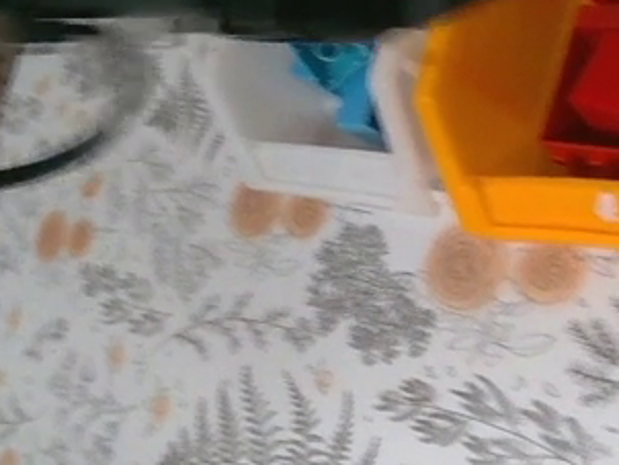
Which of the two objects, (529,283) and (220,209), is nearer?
(529,283)

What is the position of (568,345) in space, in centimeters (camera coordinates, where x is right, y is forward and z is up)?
(10.3, 31.2, -4.5)

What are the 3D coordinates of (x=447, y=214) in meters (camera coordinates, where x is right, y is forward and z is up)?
(0.064, 0.367, 0.008)

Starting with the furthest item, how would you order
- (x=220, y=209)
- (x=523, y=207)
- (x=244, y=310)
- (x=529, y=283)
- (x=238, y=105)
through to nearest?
1. (x=220, y=209)
2. (x=244, y=310)
3. (x=238, y=105)
4. (x=529, y=283)
5. (x=523, y=207)

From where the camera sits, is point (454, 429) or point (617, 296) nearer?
point (617, 296)

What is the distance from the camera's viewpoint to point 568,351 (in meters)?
0.311

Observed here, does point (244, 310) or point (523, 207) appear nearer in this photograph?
point (523, 207)

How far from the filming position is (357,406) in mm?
375

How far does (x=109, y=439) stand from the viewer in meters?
0.497

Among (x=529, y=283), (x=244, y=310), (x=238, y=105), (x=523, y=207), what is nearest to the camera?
(x=523, y=207)

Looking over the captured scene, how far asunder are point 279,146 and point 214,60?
51mm

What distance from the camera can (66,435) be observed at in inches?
20.80

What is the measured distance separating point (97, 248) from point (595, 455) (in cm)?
37.3

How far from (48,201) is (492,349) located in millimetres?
402

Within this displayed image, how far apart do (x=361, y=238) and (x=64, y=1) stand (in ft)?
0.789

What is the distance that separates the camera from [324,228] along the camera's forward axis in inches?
16.44

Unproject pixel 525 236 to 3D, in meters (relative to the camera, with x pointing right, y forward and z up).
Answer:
(0.083, 0.304, -0.002)

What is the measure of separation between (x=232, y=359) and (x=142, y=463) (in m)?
0.090

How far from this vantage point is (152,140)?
1.785 feet

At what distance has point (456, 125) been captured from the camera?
0.993 ft

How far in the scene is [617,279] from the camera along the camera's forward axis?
30.5 centimetres

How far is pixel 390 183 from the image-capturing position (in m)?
0.346

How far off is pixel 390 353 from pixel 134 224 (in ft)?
0.764
